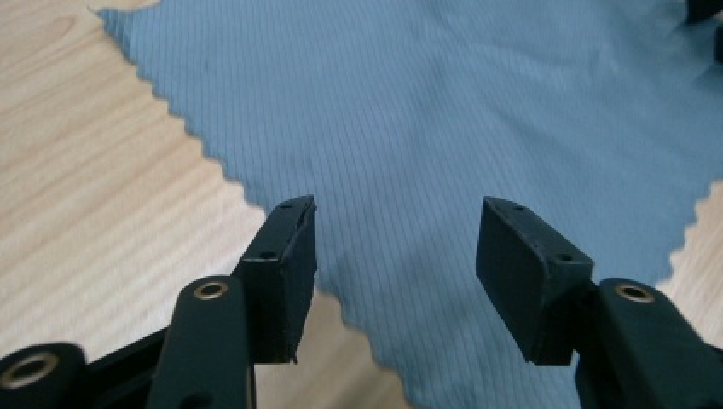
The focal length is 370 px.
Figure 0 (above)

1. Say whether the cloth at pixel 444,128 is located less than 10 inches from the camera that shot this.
yes
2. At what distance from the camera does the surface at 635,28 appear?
7.1 inches
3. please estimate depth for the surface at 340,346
4.3 inches
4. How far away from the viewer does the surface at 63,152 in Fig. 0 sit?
5.4 inches
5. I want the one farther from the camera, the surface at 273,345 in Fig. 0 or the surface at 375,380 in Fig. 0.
the surface at 375,380 in Fig. 0
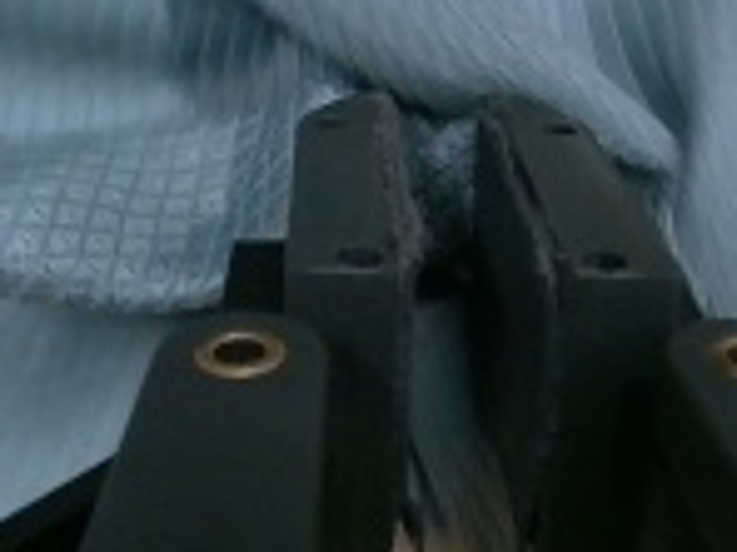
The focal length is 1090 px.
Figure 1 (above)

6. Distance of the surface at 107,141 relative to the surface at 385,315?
1.6 inches
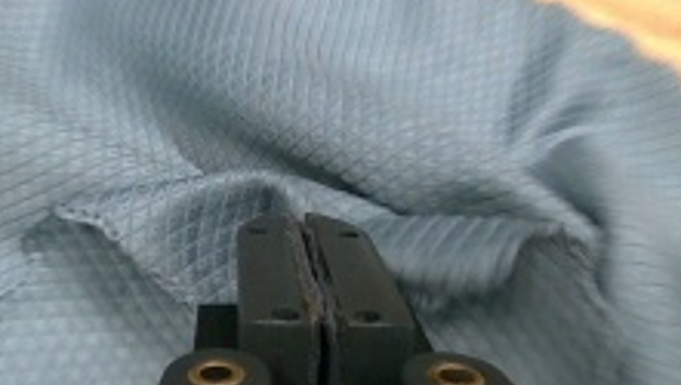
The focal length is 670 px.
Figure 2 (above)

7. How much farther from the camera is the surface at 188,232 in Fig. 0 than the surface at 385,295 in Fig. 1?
1.8 inches
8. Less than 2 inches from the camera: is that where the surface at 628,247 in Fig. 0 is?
no
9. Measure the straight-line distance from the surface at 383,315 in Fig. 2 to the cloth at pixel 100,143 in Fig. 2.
2.5 inches
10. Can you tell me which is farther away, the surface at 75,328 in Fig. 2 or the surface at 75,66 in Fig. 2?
the surface at 75,66 in Fig. 2
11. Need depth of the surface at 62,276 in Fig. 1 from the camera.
3.7 inches
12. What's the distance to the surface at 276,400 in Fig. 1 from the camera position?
2.7 inches
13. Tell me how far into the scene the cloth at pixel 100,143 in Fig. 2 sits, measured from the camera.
4.5 inches
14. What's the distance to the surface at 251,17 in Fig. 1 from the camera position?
4.4 inches
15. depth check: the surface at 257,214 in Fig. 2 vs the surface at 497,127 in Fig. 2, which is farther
the surface at 497,127 in Fig. 2
